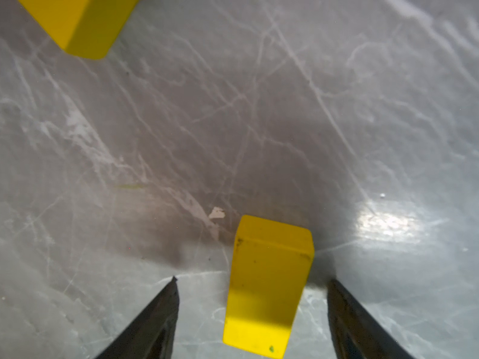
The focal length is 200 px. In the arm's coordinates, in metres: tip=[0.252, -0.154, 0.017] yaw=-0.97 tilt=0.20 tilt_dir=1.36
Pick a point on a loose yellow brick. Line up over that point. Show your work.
Loose yellow brick: at (267, 281)
Where the gripper would land: (255, 292)
Gap right in the picture ≈ 0.007 m
Gap up in the picture ≈ 0.015 m
Picture right, in the arm's axes = (cos(yaw), sin(yaw)) = (cos(-0.97), sin(-0.97)) = (0.565, -0.825)
Picture up, in the arm's axes = (-sin(yaw), cos(yaw)) = (0.825, 0.565)
Move = gap right × picture right + gap up × picture up = 0.007 × (0.565, -0.825) + 0.015 × (0.825, 0.565) = (0.016, 0.003) m
Target = tip + move = (0.252, -0.154) + (0.016, 0.003) = (0.268, -0.151) m
Distance to move = √(0.016² + 0.003²) = 0.016 m
Lined up before moving (within 0.02 m)? 0.016 < 0.02, so yes
